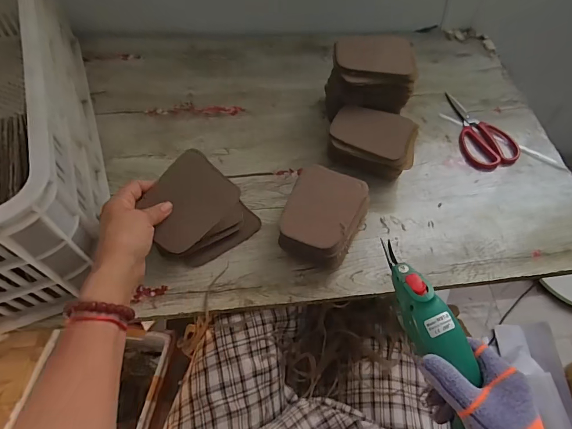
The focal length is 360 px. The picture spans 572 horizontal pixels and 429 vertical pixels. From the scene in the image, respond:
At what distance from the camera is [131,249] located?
38.6 centimetres

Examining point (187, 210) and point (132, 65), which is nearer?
point (187, 210)

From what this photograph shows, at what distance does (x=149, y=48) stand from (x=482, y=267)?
773mm

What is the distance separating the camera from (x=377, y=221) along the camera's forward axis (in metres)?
0.545

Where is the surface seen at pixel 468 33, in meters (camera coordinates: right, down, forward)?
(0.439, -0.435, 0.817)

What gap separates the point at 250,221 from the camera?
539 mm

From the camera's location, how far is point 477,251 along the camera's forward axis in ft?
1.676

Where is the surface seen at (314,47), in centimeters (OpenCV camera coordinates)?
(6.5, -37.5, 80.0)

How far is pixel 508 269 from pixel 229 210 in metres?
0.410

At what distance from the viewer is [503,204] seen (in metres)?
0.553

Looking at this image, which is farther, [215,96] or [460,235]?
[215,96]

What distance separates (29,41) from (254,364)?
46.7 centimetres

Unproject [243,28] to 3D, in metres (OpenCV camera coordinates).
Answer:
(-0.100, -0.452, 0.885)

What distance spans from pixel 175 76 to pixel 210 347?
0.531 meters

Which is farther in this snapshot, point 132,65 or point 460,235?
point 132,65

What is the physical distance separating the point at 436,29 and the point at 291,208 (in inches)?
25.97

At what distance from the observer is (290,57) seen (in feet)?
2.575

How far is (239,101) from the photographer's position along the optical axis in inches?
27.66

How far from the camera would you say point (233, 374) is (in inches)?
17.57

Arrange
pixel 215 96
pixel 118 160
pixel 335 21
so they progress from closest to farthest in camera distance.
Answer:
pixel 118 160 → pixel 215 96 → pixel 335 21

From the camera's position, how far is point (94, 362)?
334mm

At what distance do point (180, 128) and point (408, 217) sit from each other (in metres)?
0.424

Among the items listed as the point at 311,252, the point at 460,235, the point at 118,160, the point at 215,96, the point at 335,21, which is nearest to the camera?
the point at 311,252
